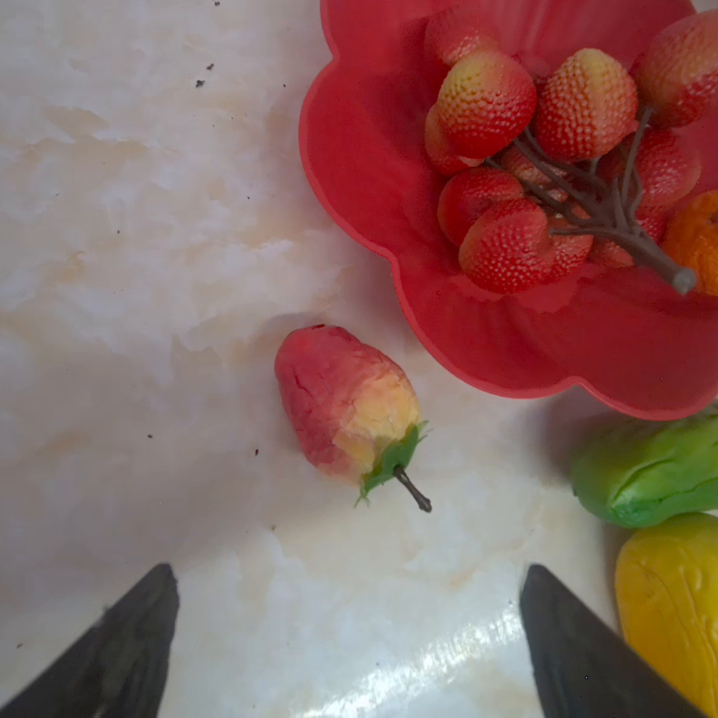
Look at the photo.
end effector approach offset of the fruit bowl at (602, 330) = 125 millimetres
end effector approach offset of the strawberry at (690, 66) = 113 millimetres
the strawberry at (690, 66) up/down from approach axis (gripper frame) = 111 millimetres up
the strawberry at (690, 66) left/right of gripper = Right
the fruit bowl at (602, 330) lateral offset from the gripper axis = 131 millimetres to the right
